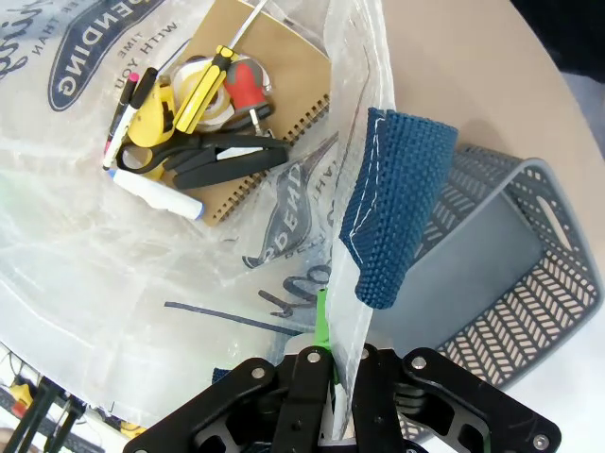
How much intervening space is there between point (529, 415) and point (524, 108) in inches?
13.61

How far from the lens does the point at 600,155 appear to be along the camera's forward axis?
12.55 inches

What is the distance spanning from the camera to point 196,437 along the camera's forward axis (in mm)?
73

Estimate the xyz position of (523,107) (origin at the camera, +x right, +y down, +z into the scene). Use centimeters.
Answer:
(23.2, -13.6, 30.1)

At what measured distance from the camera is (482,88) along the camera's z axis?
11.69 inches

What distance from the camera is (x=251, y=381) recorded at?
0.305 feet

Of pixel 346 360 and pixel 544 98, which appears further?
pixel 544 98

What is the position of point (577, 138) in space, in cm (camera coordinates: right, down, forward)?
(32.6, -11.5, 31.2)

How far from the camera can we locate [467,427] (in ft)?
0.26

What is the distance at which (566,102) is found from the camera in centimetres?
29.9

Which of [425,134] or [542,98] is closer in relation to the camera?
[425,134]

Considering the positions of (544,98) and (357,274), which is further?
(544,98)

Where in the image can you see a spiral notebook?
[275, 85]

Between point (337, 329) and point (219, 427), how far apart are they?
0.05 m

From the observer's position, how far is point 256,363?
0.10 metres

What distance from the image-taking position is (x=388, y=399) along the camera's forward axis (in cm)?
8.2

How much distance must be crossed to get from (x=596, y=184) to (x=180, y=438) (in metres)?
0.50

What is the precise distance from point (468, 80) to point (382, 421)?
1.083ft
